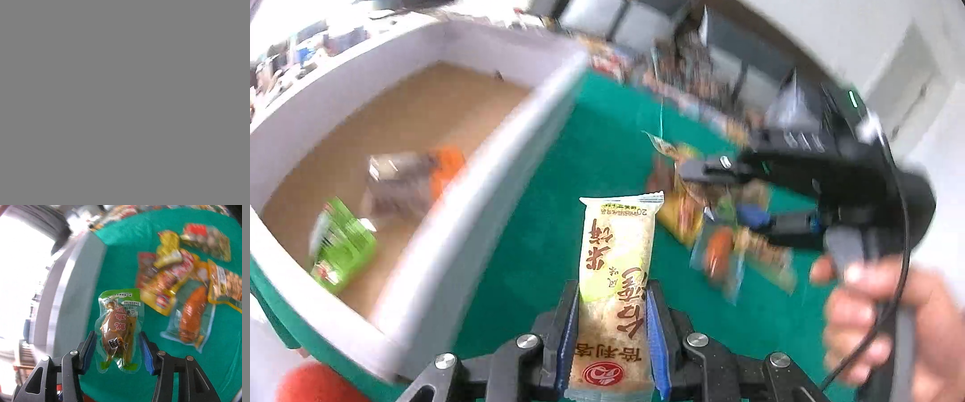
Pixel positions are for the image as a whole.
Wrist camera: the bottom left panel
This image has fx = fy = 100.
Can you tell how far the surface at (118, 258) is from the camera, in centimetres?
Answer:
28.1 cm, roughly.
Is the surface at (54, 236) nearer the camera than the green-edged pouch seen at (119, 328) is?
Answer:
No
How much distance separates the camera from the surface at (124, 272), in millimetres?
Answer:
That's 253 mm.
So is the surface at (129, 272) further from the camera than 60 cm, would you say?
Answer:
No
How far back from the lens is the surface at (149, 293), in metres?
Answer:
It's roughly 0.178 m from the lens.
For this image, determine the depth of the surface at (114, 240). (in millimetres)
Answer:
333 mm or so.
